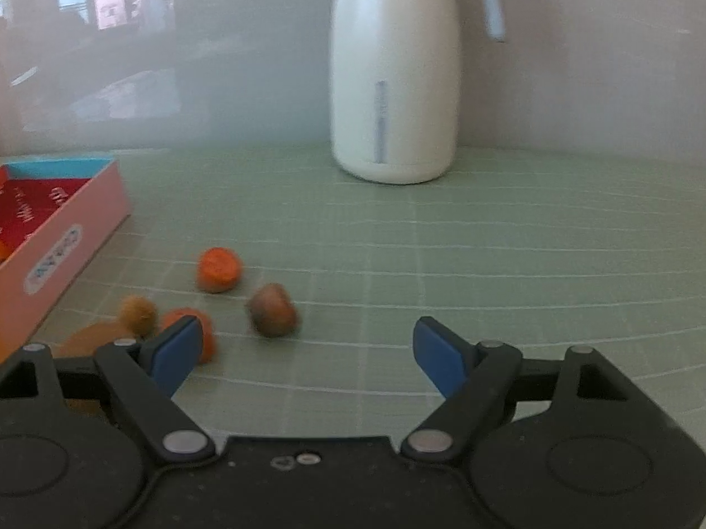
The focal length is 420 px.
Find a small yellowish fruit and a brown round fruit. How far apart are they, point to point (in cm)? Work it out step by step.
Small yellowish fruit: at (139, 313), depth ≈ 23.8 cm
Brown round fruit: at (272, 309), depth ≈ 23.1 cm
Gap across the image ≈ 8.4 cm
Depth gap = 23.8 - 23.1 = 0.7 cm
Distance = √(gap across the image² + depth gap²) = √(8.4² + 0.7²) = 8.4 cm
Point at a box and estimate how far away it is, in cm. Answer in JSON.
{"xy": [57, 259], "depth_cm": 27.4}
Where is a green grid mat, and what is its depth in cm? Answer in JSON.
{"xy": [486, 264], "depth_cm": 29.3}
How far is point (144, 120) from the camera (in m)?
0.552
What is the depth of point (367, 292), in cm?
27.7
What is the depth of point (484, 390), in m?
0.070
